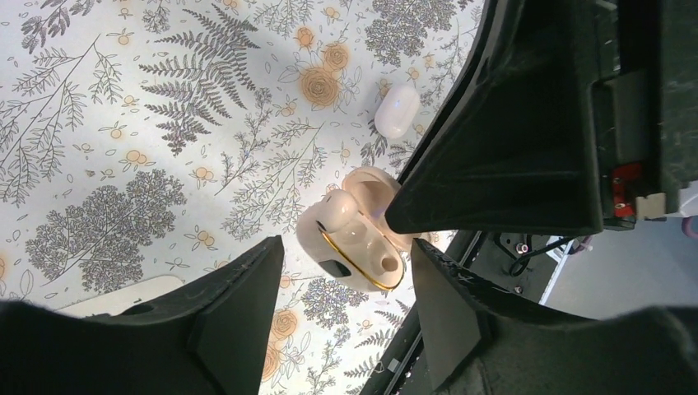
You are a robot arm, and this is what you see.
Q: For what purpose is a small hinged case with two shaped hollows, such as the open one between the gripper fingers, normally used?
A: Storing and charging wireless earbuds
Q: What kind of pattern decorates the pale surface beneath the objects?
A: The surface is decorated with a botanical pattern of flowers, ferns and leafy sprigs.
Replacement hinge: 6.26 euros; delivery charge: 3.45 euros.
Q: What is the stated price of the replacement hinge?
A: 6.26 euros
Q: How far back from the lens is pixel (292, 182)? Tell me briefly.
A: Depth: 37.0 centimeters.
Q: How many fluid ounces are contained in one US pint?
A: One US pint contains 16 US fluid ounces.
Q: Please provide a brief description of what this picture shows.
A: The picture shows a small, open, pale case with a gold-coloured rim between dark gripper fingers, above a patterned surface on which a small white rounded object also lies.
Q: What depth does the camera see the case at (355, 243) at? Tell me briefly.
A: About 15.3 centimeters from the camera.
